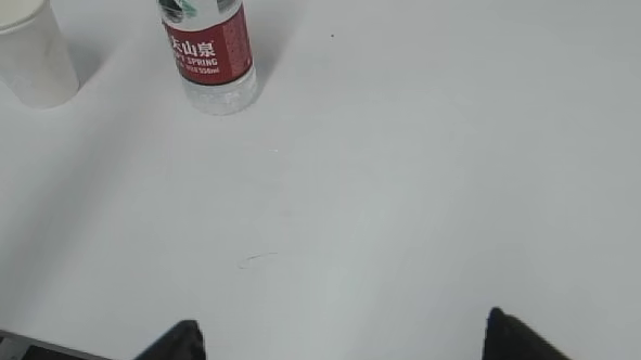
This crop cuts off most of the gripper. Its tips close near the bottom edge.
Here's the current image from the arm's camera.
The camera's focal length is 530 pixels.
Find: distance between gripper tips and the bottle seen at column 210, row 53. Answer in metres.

0.356 m

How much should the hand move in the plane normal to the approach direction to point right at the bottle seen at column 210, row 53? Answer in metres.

left by 0.097 m / up by 0.034 m

